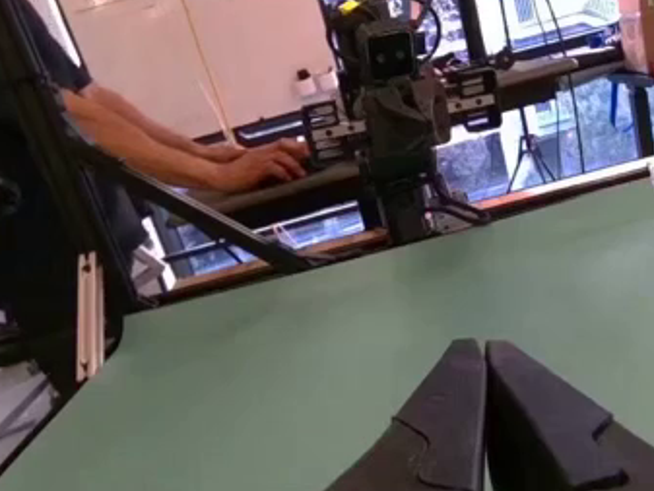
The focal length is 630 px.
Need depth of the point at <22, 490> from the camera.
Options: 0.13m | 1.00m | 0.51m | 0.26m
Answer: 0.51m
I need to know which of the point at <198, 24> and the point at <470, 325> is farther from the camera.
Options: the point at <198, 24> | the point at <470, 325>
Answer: the point at <198, 24>
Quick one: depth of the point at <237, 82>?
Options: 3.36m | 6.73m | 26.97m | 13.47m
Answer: 3.36m
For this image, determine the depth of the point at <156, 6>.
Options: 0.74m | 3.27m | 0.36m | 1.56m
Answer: 3.27m
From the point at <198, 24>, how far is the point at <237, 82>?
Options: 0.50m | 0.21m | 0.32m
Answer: 0.32m
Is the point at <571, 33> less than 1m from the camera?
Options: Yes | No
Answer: No
